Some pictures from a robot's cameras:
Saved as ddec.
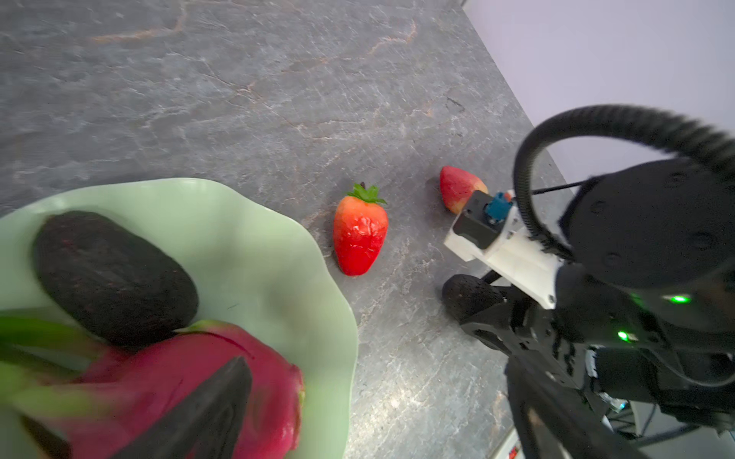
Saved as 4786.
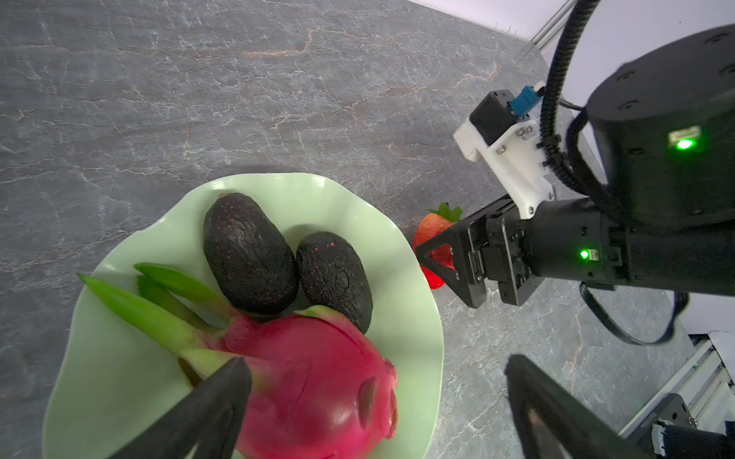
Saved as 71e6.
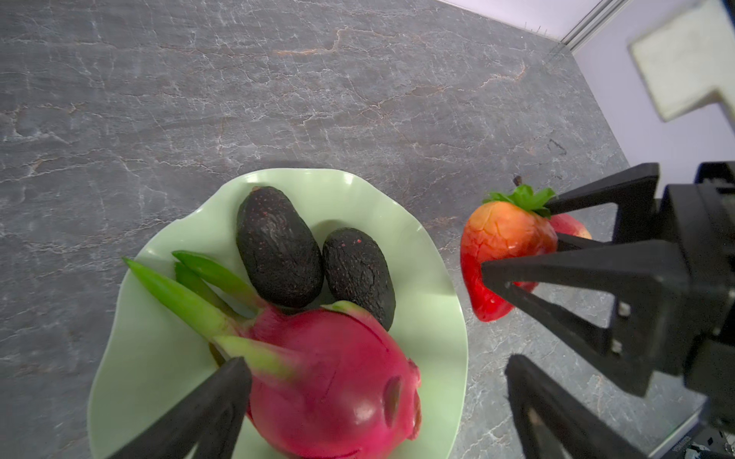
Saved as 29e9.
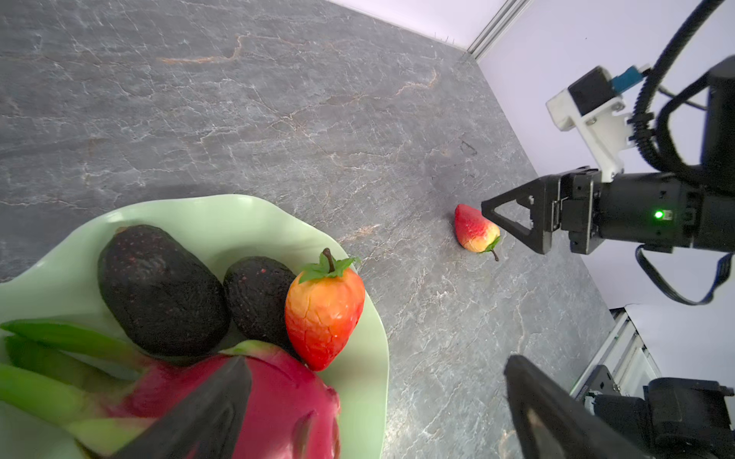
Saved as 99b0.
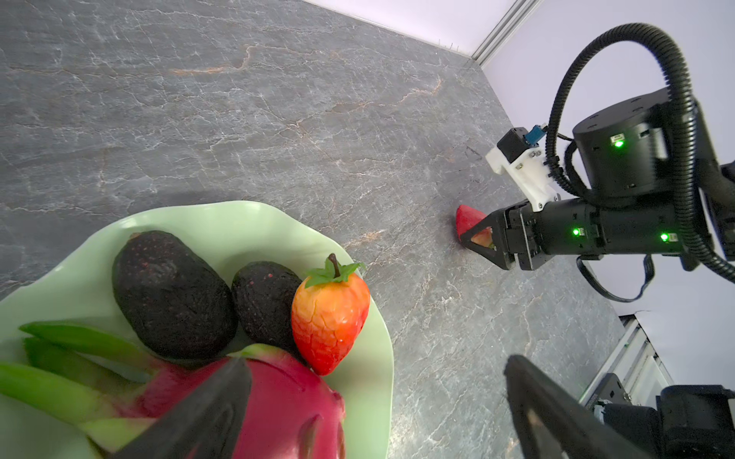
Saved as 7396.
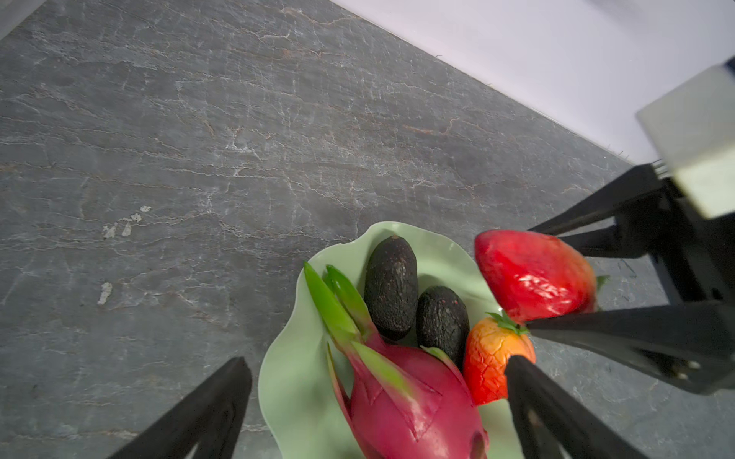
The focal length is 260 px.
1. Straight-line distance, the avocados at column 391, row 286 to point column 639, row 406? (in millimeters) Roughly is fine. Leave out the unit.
427
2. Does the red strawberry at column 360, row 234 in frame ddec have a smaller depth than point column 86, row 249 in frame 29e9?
No.
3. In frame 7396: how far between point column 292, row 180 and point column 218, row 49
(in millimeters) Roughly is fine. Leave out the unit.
181
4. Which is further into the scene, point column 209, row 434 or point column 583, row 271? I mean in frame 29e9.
point column 583, row 271
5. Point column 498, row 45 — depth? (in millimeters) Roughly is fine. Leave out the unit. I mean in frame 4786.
571
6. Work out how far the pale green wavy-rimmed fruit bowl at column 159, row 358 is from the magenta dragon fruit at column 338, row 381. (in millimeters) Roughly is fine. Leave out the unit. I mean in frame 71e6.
105
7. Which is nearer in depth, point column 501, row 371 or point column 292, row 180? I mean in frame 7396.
point column 501, row 371
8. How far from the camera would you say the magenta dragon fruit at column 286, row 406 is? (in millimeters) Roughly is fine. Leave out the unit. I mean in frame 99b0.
142
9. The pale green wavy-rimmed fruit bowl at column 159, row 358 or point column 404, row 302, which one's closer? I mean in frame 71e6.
pale green wavy-rimmed fruit bowl at column 159, row 358
